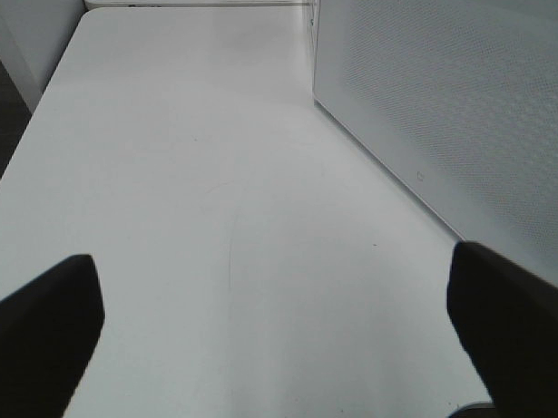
What is the Euclidean distance between the surface at (x=110, y=216) and the surface at (x=249, y=224)? 13.9 centimetres
What is the Euclidean distance between the surface at (x=39, y=217) and the surface at (x=49, y=98)? 19.0 centimetres
What is the Euclidean distance between the surface at (x=83, y=92) and the surface at (x=300, y=234)? 34.5 centimetres
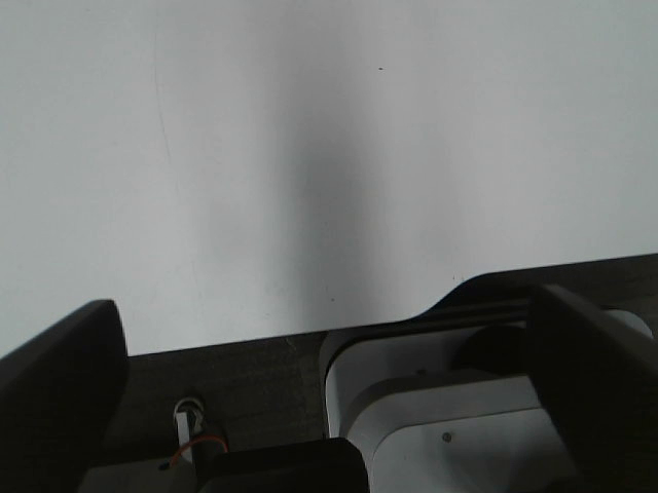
What is the Euclidean distance between the surface at (x=431, y=450) and the surface at (x=454, y=361)? 30.1 centimetres
What is the Euclidean distance between the surface at (x=172, y=307) and the surface at (x=207, y=221)? 5.8 centimetres
What is the Euclidean distance between the surface at (x=203, y=24) and the surface at (x=354, y=308)? 20.0 centimetres
